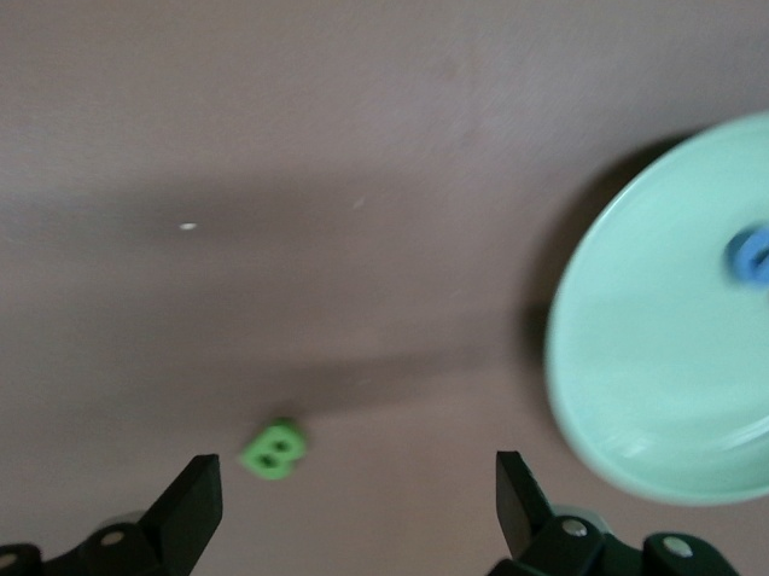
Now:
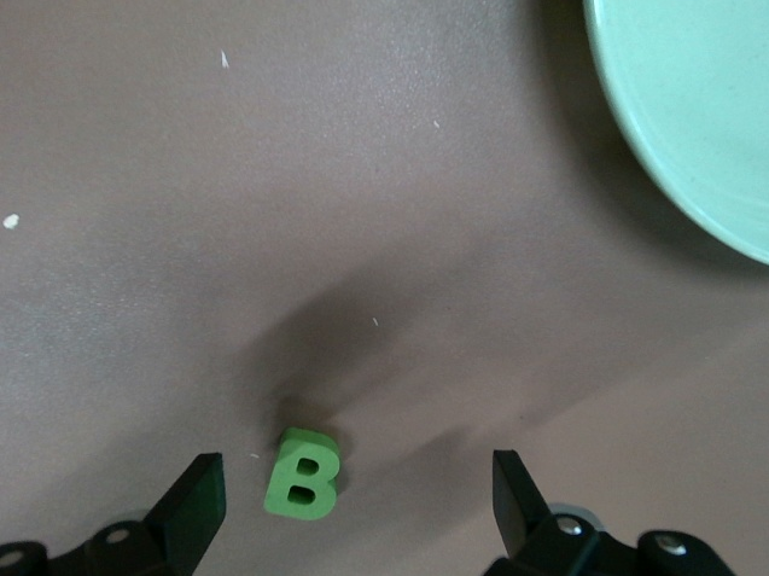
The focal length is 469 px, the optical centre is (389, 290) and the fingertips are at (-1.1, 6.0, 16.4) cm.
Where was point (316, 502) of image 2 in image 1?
[277, 469]
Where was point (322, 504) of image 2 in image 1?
[281, 471]
